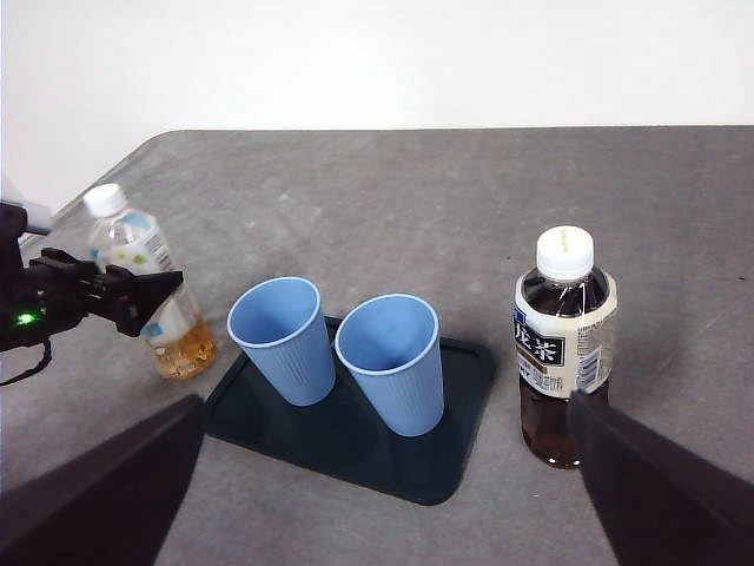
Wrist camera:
my fingertips and the white cap at (x=563, y=247): how far apart? Reply in plain English. -> The straight-line distance between the gripper tips and the white cap at (x=563, y=247) is 21 centimeters.
Is the tray at (x=336, y=436) beyond where the jaws end up after a 10 centimeters advance along their pointing direction? Answer yes or no. -> yes
Up or down relative to the camera picture to get the arm pointing at the tray at (x=336, y=436)? Reply in plain English. -> To face the tray at (x=336, y=436) head-on, the arm should shift in its camera frame down.
my fingertips and the bottle at (x=567, y=297): how far apart? Reply in plain English. -> The gap from the gripper tips to the bottle at (x=567, y=297) is around 21 centimeters.
How far left or right of the fingertips is the tray at (x=336, y=436)? Reply in plain English. -> The sideways correction needed to align the end effector with the tray at (x=336, y=436) is 5 centimeters left.
